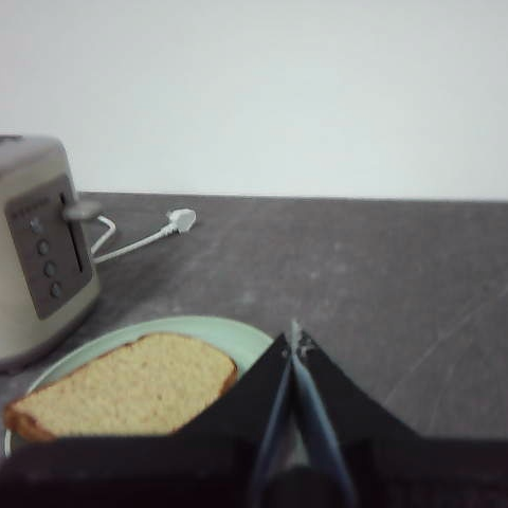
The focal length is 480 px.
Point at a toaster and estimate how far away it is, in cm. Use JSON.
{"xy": [23, 277], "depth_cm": 39.1}
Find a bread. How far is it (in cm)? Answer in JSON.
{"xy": [152, 383], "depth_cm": 35.9}
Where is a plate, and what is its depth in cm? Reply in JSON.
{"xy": [241, 341], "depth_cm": 42.2}
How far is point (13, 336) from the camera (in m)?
0.40
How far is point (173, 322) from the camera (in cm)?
44.2
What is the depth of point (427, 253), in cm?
59.4
